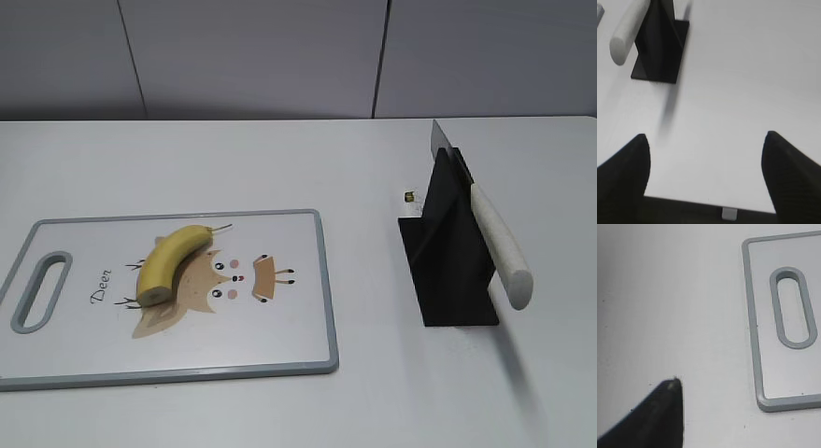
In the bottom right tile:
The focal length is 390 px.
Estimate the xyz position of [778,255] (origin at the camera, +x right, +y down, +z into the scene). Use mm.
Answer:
(79, -92, 442)

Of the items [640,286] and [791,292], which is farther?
[640,286]

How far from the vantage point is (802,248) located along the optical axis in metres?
0.44

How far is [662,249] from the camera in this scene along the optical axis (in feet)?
1.58

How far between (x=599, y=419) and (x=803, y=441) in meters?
0.18

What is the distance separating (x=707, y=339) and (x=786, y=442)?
126 millimetres

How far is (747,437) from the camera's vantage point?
13.19 inches

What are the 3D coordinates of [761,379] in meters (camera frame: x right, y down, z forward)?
(0.047, 0.039, 0.356)

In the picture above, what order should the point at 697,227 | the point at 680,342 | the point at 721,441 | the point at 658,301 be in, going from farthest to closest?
the point at 697,227
the point at 658,301
the point at 680,342
the point at 721,441

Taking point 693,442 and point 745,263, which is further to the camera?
point 745,263

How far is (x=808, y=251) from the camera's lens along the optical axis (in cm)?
44.0

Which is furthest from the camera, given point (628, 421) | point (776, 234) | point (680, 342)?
point (776, 234)

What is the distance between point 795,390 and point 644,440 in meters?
0.28

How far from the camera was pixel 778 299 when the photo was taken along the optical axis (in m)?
0.41

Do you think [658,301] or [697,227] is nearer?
[658,301]

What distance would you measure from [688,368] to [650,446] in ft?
0.95

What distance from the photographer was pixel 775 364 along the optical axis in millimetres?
363

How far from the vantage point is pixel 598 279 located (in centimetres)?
46.7

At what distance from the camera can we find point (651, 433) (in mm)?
91

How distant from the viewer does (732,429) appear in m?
0.34

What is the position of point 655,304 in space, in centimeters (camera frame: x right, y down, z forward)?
(-5.8, -3.4, 43.2)

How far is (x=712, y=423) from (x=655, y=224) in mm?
283

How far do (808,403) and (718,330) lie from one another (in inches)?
4.60
